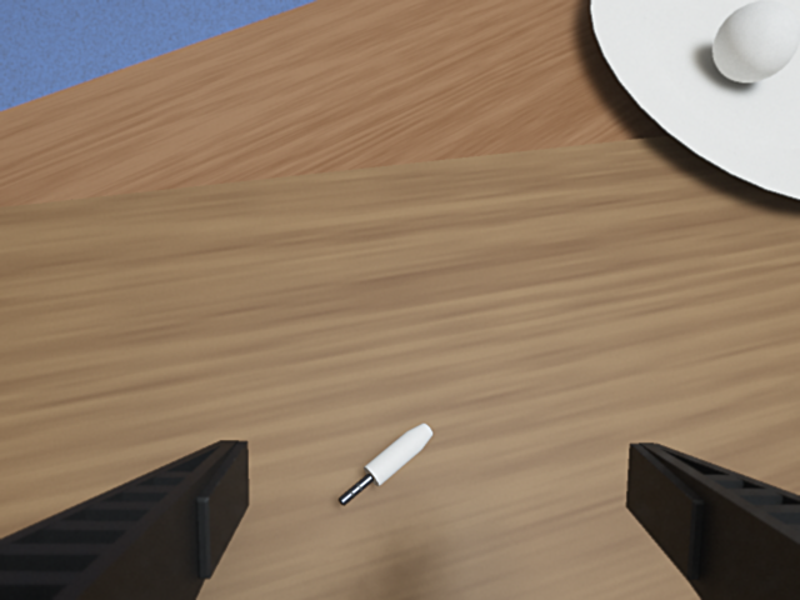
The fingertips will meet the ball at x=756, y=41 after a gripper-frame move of 7 inches right, 6 inches up and 8 inches forward.
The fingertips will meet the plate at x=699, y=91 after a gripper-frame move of 7 inches right, 5 inches up and 9 inches forward.
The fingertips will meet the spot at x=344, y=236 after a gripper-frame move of 1 inch left, 2 inches up and 5 inches forward.
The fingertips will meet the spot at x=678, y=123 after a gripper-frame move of 6 inches right, 4 inches up and 8 inches forward.
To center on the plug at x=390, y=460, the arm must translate left.
